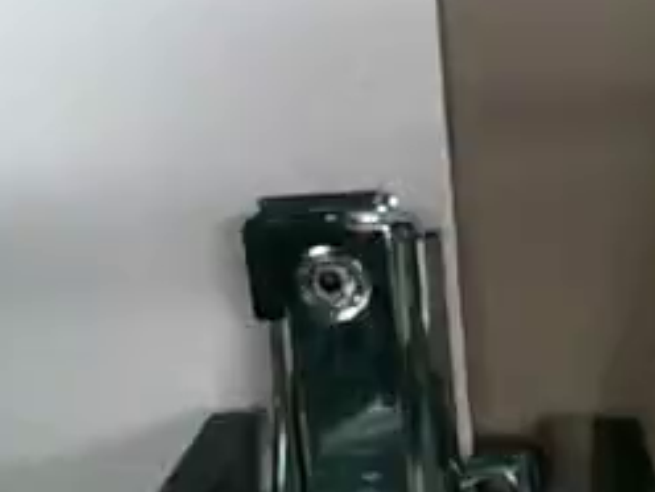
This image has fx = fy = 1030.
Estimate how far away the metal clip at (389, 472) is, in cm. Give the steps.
Actual size ≈ 3.4 cm
Endpoints: (273, 485), (502, 460)
Size in pixels = √((502 − 273)² + (485 − 460)²) = 230 px
Depth = focal length × actual size ÷ size in pixels = 1030 × 3.4 ÷ 230 = 15.2 cm
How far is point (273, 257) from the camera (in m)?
0.145
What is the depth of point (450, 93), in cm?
15.2
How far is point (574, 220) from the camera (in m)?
0.154
